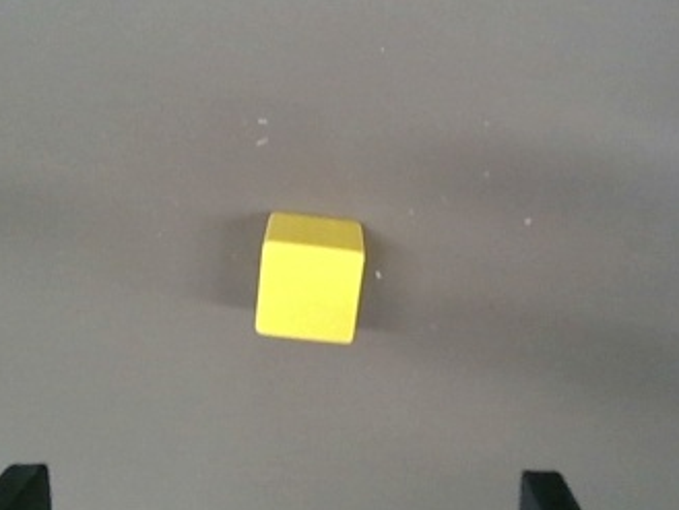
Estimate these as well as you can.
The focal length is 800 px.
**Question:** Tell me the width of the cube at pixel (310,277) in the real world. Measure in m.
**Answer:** ~0.048 m.

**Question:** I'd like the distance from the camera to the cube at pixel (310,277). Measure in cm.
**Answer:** ~39.0 cm.

